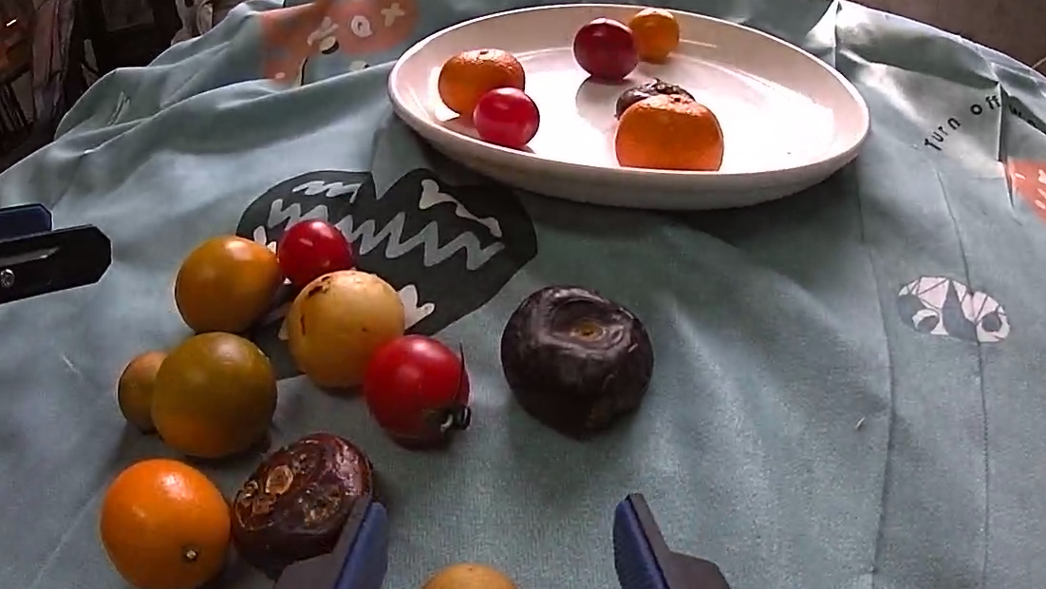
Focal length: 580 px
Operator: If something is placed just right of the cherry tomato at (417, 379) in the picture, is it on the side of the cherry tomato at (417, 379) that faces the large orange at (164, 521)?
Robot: no
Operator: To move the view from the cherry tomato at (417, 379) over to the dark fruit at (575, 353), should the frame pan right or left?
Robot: right
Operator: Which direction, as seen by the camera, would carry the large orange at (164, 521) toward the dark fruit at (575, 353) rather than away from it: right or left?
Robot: right
